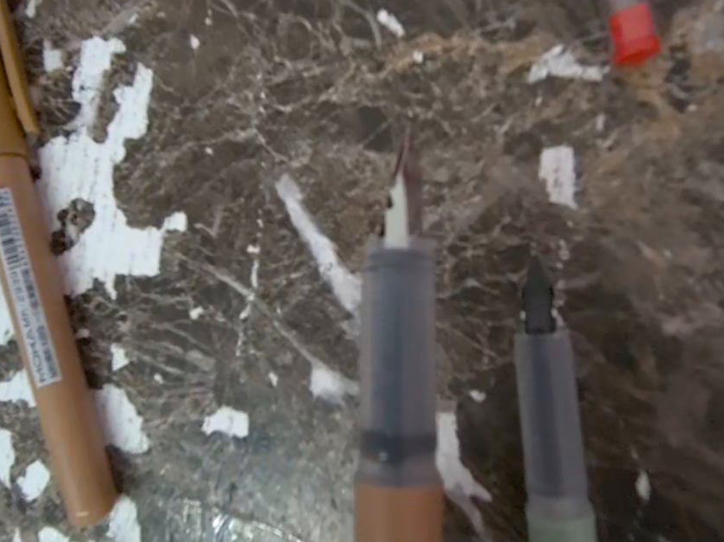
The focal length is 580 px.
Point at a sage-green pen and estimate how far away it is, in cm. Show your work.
Location: (553, 447)
Edge pixels: (528, 522), (593, 515)
Apparent size = sqrt((593 - 528)**2 + (522 - 515)**2) = 65 px
Actual size ~ 1.1 cm
Depth = focal length * actual size / apparent size = 580 * 1.1 / 65 = 9.8 cm
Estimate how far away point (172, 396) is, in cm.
13.3
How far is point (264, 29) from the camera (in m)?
0.13
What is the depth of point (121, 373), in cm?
13.6
